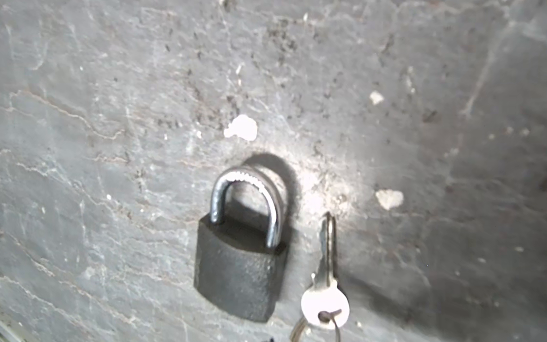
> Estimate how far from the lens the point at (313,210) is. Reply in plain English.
The camera is separated from the point at (313,210) by 10.6 centimeters.
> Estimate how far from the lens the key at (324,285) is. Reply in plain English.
The camera is separated from the key at (324,285) by 11.1 centimeters.
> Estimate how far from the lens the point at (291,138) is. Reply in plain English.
The camera is separated from the point at (291,138) by 10.3 centimeters.
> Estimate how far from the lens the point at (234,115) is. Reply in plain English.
The camera is separated from the point at (234,115) by 11.1 centimeters.
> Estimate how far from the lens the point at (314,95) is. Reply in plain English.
The camera is separated from the point at (314,95) by 9.6 centimeters.
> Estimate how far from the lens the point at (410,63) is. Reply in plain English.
The camera is separated from the point at (410,63) by 8.1 centimeters.
